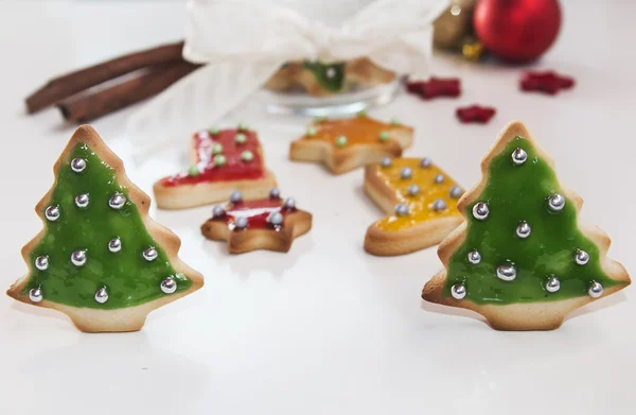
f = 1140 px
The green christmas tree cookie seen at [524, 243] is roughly 3 inches across.
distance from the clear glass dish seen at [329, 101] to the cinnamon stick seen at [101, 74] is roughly 4 inches
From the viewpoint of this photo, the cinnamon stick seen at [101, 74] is 21 inches away.
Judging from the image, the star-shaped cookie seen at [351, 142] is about 2 inches long.
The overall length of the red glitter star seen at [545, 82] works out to 1 inch.
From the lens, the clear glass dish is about 21 inches away.
